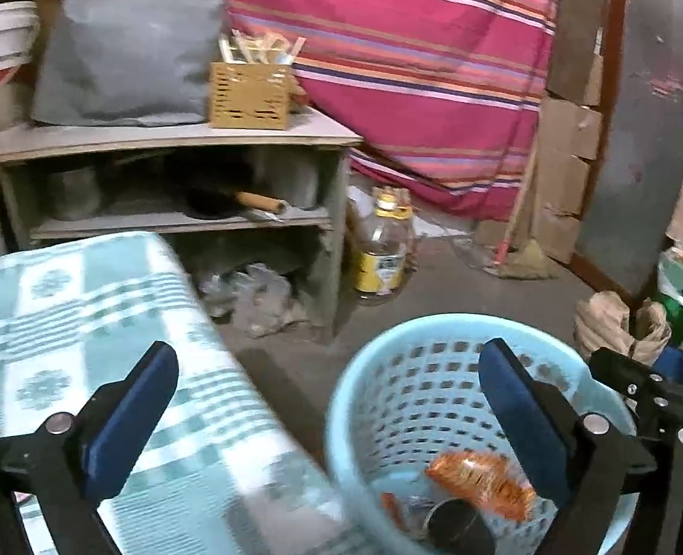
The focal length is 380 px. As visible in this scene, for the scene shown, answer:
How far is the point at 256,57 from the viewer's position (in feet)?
2.139

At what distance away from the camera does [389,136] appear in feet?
3.760

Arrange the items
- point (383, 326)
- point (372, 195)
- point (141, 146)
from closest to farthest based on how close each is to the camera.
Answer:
point (141, 146), point (383, 326), point (372, 195)

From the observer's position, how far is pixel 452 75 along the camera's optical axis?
109.1cm

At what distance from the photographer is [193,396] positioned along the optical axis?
0.252 m

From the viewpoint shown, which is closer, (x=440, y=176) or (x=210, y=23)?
(x=210, y=23)

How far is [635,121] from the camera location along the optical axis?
1.078 m

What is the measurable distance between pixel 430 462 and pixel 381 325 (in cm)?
70.9

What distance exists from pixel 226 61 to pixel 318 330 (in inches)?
27.88

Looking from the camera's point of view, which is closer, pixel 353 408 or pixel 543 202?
pixel 353 408

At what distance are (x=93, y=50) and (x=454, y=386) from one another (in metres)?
0.854

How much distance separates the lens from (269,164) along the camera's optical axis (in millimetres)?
859

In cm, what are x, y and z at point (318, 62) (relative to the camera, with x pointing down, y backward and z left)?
(-59.0, -93.3, 6.0)

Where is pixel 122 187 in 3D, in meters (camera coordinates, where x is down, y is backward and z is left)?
(-0.214, -0.816, 0.543)

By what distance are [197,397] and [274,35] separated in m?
0.923

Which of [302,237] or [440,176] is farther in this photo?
[440,176]

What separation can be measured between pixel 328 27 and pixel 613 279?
145.4 centimetres

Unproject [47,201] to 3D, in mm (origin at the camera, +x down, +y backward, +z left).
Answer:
(-158, -678, 679)

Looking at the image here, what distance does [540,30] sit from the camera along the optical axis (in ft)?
3.577

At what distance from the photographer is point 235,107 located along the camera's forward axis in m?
0.662

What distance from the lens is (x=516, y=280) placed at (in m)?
1.421

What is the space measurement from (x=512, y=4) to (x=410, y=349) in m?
1.346

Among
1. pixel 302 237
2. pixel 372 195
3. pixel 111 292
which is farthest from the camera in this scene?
pixel 372 195
